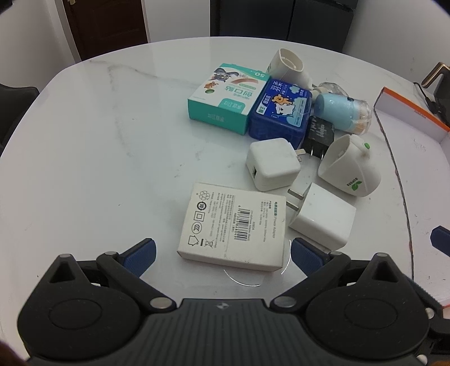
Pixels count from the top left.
Operator: Give the pixel coordinates of a flat white adapter box.
Robot: (233, 225)
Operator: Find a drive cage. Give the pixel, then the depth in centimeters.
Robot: no drive cage visible
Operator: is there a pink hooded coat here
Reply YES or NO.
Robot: NO
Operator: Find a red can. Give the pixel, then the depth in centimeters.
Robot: no red can in view
Operator: Find a white plug charger and give the pixel.
Robot: (323, 217)
Operator: Give the pixel coordinates of the white marble counter.
Robot: (98, 141)
Operator: Width of the white USB charger cube near (271, 165) please. Measure in centimeters.
Robot: ~4.7 cm
